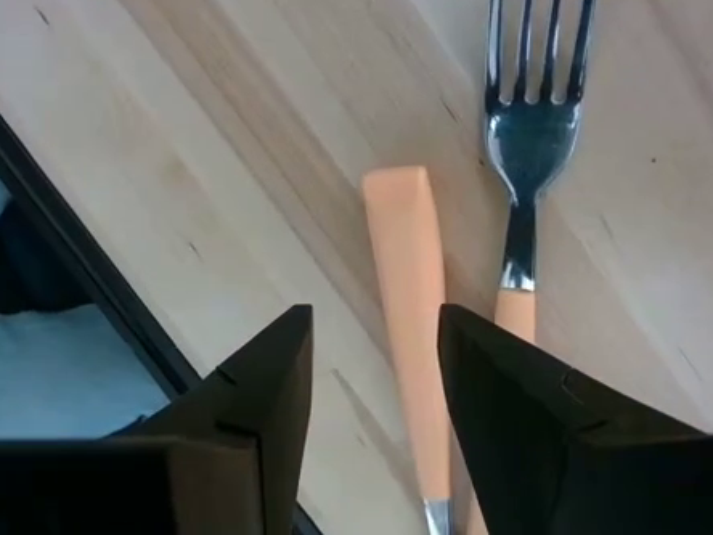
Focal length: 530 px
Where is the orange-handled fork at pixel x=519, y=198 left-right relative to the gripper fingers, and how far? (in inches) 1.5 inches to the right
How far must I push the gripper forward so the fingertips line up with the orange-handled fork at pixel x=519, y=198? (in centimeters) 4.0 centimeters
